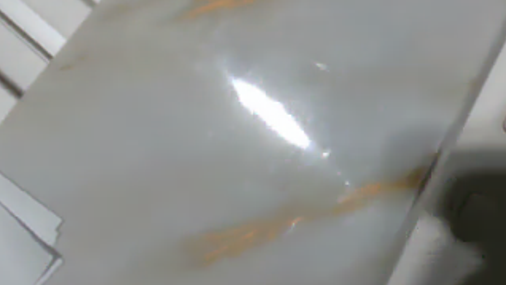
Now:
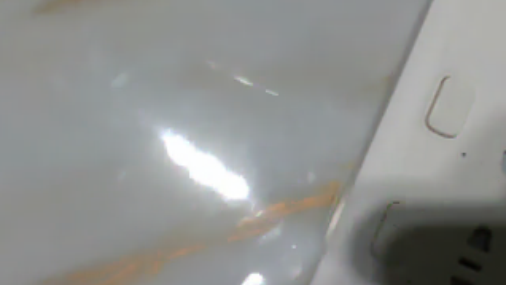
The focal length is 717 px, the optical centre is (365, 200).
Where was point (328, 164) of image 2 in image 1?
[416, 153]
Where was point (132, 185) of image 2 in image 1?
[255, 166]
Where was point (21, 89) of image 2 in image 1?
[168, 84]
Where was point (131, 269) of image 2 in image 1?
[252, 235]
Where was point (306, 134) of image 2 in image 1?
[398, 127]
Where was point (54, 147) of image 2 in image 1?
[193, 132]
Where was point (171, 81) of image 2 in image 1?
[288, 80]
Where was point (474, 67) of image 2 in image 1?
out of view
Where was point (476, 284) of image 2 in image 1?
out of view
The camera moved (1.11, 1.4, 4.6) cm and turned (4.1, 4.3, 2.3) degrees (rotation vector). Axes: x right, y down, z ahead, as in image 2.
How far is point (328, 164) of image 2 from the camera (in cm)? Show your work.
Same point in image 1: (416, 153)
Lens distortion: small
With the camera's turn undone = (416, 153) rotated by (-4.1, -4.3, -2.3) degrees = (361, 204)
Shift in y = 204 - 164 = 40 px
Pixels from centre = 204 - 200 = 4 px
Depth = (focal length × move down - pixels from centre × move ahead) / shift = (717 × 1.4 - 4 × 4.6) / 40 = (1003.8 - 18.4) / 40 = 985.4 / 40 = 24.6 cm
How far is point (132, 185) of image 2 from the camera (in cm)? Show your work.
Same point in image 1: (255, 166)
Lens distortion: small
With the camera's turn undone = (255, 166) rotated by (-4.1, -4.3, -2.3) degrees = (199, 223)
Shift in x = 199 - 132 = 67 px
Pixels from centre = 199 - 365 = -166 px
Depth = (focal length × move right - pixels from centre × move ahead) / shift = (717 × 1.11 - (-166) × 4.6) / 67 = (795.87 - (-763.6)) / 67 = 1559.47 / 67 = 23.3 cm
